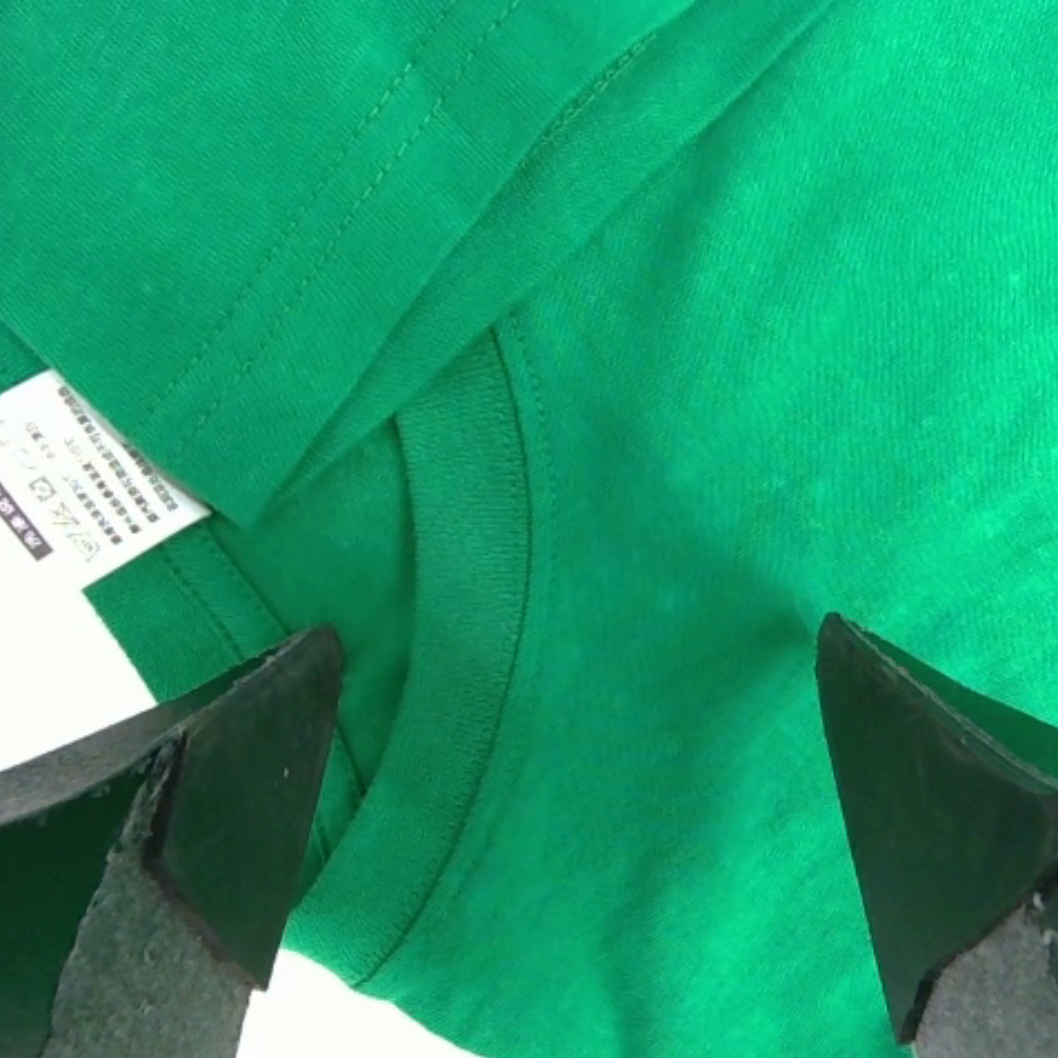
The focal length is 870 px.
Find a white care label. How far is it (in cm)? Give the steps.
Location: (70, 501)
Endpoints: (17, 387), (121, 563)
Size in the image = sqrt((121 - 17)^2 + (563 - 387)^2) = 204 px
Real size: about 3.1 cm
Depth = focal length * real size / size in the image = 870 * 3.1 / 204 = 13.2 cm
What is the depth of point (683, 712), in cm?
15.6
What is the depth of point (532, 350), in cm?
13.7
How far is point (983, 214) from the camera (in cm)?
13.7
